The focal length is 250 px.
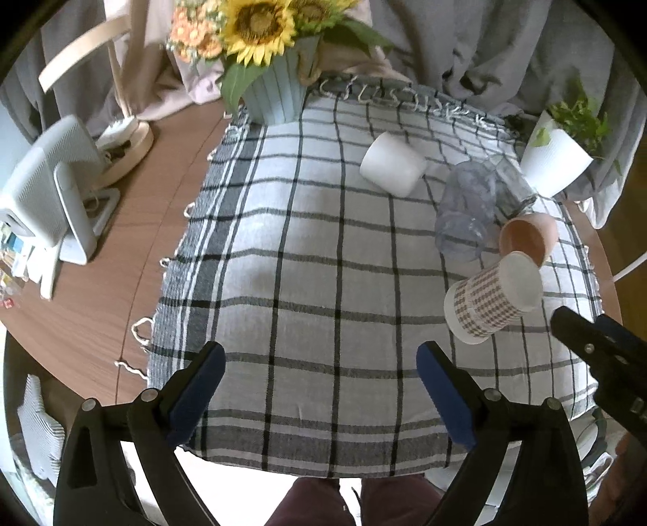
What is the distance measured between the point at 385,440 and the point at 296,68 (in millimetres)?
467

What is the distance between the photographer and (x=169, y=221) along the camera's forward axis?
279mm

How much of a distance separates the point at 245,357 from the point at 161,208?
0.240 m

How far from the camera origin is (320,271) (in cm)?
25.3

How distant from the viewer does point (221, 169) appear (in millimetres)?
312

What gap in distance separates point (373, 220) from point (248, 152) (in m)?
0.212

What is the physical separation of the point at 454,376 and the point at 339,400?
14.6 cm

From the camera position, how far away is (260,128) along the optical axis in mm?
359

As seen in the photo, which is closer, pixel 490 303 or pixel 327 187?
pixel 490 303

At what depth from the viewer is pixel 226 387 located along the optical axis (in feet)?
0.657

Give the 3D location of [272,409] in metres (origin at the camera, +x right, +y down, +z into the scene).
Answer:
(-0.043, 0.120, 0.195)

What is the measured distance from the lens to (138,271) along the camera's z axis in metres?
0.248

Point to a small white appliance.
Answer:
(53,190)

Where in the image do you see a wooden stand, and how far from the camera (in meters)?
(130, 146), 0.313 meters

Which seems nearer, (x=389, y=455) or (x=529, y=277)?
(x=529, y=277)

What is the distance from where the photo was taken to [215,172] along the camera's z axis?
12.18 inches

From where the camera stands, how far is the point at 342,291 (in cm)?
24.5

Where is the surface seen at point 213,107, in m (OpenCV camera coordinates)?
(-0.234, -0.363, 0.414)

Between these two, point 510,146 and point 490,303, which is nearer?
point 490,303
